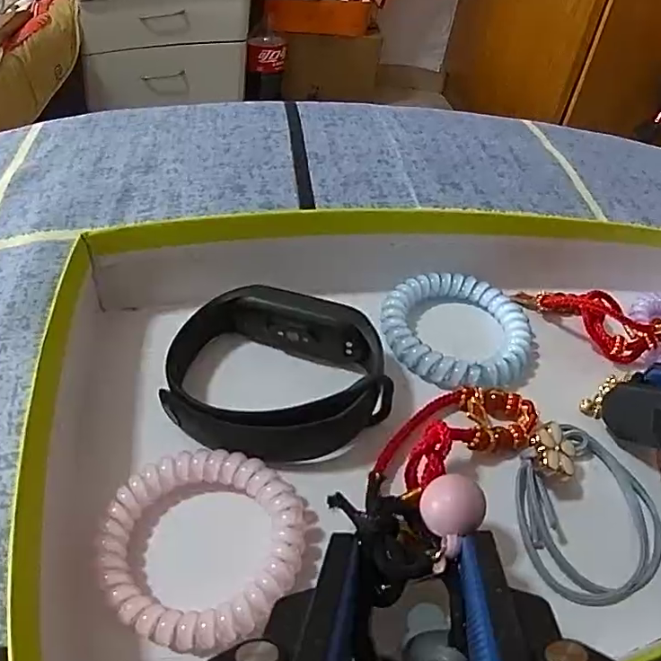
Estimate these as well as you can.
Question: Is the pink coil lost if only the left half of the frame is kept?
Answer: no

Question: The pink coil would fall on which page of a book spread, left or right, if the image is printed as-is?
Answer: left

